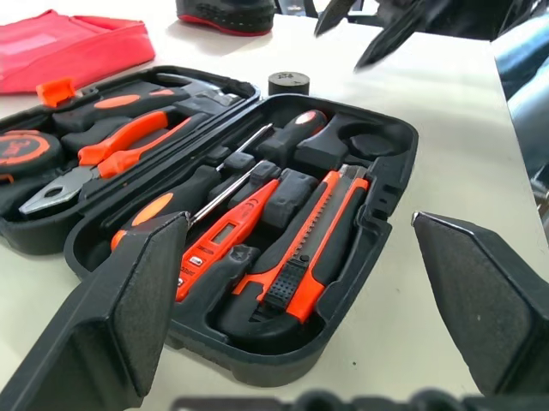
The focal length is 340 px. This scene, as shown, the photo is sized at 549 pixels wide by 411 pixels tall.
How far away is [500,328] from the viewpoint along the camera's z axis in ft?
0.215

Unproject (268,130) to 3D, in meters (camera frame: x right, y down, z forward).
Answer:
(-0.005, -0.065, 0.288)

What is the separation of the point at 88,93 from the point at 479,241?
0.332 meters

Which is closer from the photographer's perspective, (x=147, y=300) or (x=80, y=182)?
(x=147, y=300)

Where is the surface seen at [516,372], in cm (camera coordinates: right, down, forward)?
(4.5, 3.1, 6.2)

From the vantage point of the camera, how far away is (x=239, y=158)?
23.7cm

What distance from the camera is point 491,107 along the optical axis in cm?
37.5

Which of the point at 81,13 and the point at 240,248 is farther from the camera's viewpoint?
the point at 81,13

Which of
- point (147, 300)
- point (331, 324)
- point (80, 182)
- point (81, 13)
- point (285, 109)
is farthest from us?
point (81, 13)

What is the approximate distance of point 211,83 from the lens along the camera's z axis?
1.117 ft

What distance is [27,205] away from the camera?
19.4 cm

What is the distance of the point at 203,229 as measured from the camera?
7.77 inches

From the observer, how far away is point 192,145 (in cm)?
24.4

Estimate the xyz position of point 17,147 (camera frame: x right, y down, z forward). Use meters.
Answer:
(-0.177, -0.041, 0.231)

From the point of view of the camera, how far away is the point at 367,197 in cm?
20.7

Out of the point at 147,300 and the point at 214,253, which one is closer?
the point at 147,300

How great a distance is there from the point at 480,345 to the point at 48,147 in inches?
10.54

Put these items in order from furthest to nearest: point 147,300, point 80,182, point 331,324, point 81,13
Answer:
point 81,13 → point 80,182 → point 331,324 → point 147,300

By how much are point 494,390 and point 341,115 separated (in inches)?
9.88

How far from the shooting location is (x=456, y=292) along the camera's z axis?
0.263ft

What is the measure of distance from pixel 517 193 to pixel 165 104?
0.299 metres

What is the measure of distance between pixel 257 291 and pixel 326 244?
4.7cm

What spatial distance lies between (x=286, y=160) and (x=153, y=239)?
0.182m
